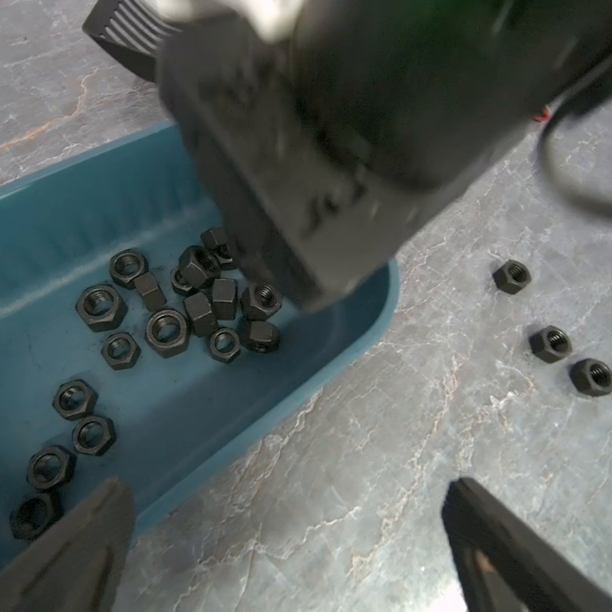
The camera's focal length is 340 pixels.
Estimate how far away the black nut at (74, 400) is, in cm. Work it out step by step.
Real size ≈ 2.1 cm
Edge pixels: (59, 387), (89, 413)
Size in the image = √((89 - 59)² + (413 - 387)²) = 40 px
Distance from the camera = focal length · real size / size in the image = 340 · 2.1 / 40 = 17.9 cm
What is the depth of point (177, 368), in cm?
20.6
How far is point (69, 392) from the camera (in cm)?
18.7
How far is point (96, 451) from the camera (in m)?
0.175
